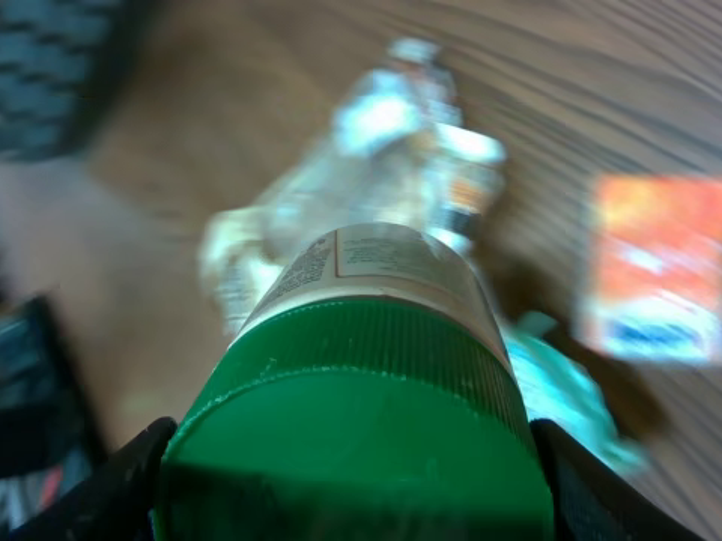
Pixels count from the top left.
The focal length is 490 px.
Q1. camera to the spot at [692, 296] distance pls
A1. about 18.4 centimetres

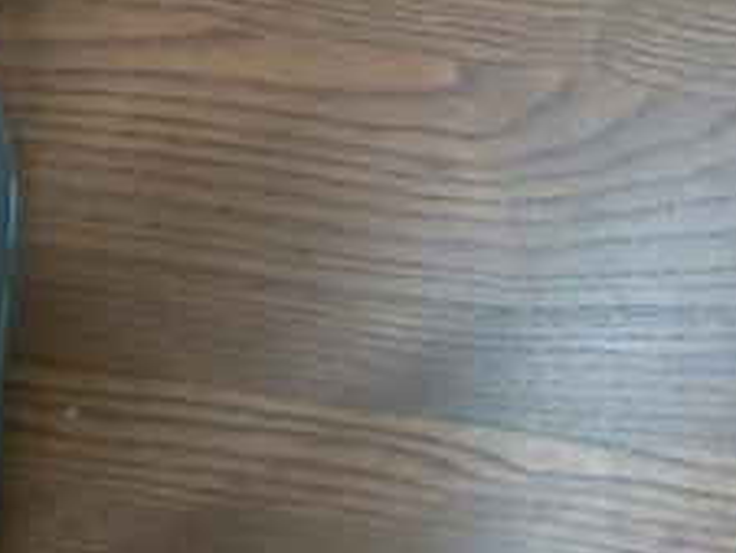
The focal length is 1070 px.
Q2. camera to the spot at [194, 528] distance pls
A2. about 35.6 centimetres

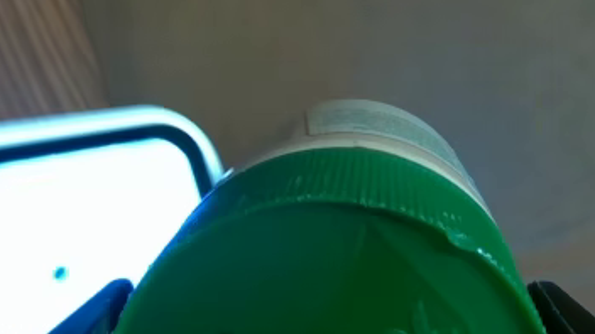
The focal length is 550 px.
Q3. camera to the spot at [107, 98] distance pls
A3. about 29.1 centimetres

